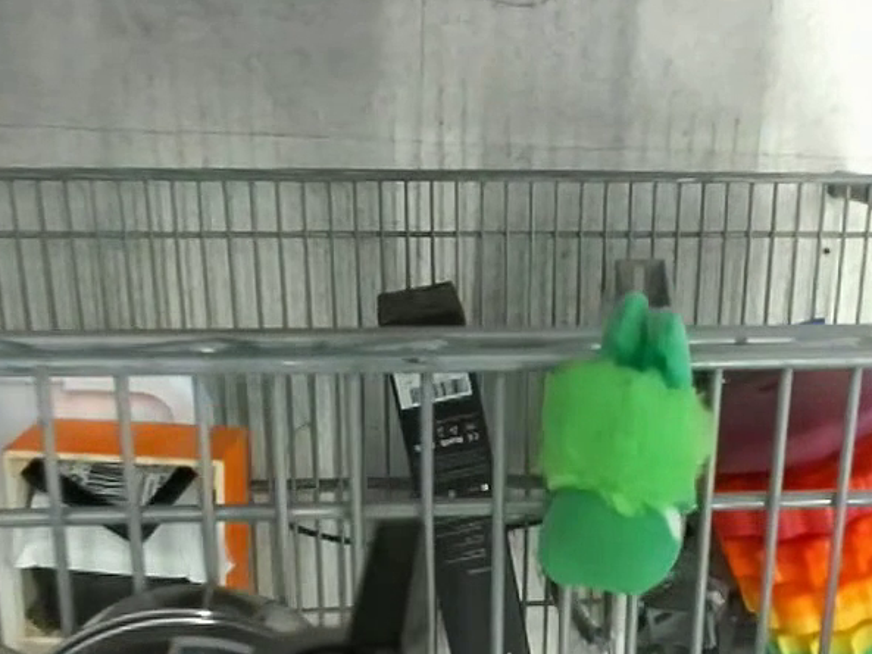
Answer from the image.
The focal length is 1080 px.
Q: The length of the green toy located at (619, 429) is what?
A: It's 0.092 metres long.
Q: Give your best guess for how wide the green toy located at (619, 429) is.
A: About 0.048 metres across.
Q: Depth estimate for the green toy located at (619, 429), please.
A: Estimated at 0.297 metres.
